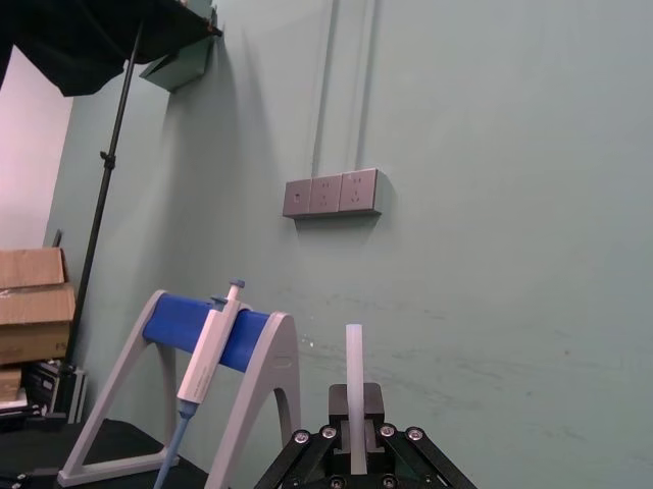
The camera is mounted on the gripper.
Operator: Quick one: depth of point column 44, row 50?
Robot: 43 inches.
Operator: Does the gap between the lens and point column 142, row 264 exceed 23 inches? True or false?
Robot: True.
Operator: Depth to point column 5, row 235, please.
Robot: 89 inches.
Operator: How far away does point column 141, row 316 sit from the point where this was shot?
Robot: 24 inches.
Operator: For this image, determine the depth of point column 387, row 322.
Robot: 31 inches.
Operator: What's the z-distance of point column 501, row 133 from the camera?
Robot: 28 inches.
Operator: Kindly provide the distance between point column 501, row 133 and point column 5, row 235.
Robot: 104 inches.
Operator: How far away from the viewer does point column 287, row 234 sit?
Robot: 40 inches.
